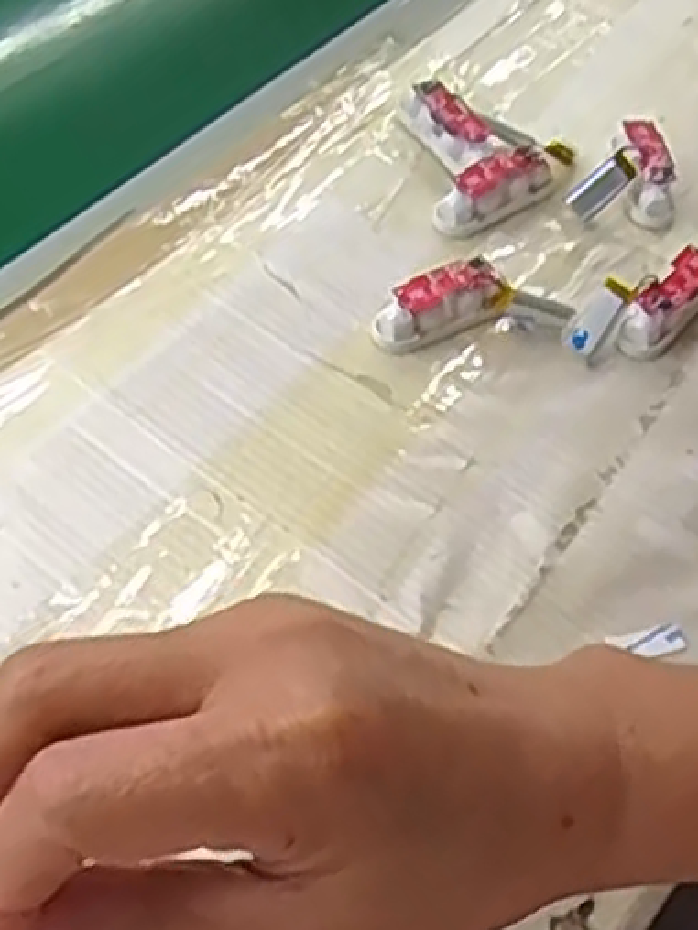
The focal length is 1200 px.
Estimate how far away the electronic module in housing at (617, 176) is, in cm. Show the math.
Opposite edges: (642, 118), (642, 228)
True span ≈ 5.0 cm
Span in the image = 228 − 118 = 110 px
Distance from the camera = focal length × true span / span in the image = 1200 × 5.0 / 110 = 54.5 cm
